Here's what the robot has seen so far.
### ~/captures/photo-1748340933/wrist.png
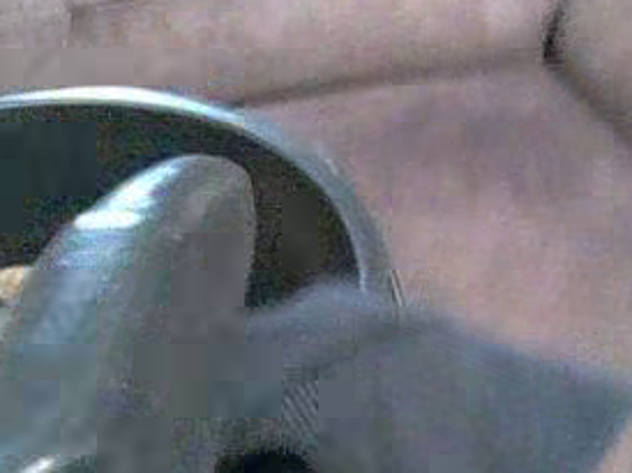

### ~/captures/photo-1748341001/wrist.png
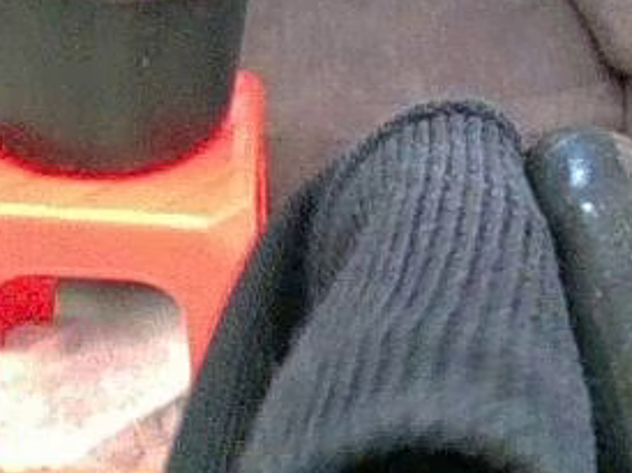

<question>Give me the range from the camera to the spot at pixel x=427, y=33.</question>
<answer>about 1046 mm</answer>
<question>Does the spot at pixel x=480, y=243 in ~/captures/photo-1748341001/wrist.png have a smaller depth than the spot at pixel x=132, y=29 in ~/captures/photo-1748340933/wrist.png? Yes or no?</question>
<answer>yes</answer>
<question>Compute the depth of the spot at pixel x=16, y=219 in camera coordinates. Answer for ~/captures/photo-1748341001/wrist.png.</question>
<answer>about 756 mm</answer>
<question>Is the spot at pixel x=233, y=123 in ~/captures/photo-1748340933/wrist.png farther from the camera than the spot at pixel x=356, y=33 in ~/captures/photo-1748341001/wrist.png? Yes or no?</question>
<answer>no</answer>
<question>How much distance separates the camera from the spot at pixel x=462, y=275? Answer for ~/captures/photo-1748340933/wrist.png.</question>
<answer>about 759 mm</answer>
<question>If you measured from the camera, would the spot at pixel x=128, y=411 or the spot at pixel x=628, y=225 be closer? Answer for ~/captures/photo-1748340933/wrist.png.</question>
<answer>the spot at pixel x=128, y=411</answer>
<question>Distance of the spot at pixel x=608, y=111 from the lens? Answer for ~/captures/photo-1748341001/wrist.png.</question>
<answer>about 1050 mm</answer>
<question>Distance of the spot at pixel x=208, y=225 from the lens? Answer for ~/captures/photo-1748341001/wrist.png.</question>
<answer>about 768 mm</answer>
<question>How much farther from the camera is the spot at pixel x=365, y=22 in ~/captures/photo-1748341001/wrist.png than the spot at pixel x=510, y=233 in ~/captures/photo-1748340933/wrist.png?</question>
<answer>253 mm</answer>
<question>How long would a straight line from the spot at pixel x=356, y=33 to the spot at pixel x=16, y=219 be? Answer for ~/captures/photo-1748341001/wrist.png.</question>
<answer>about 447 mm</answer>
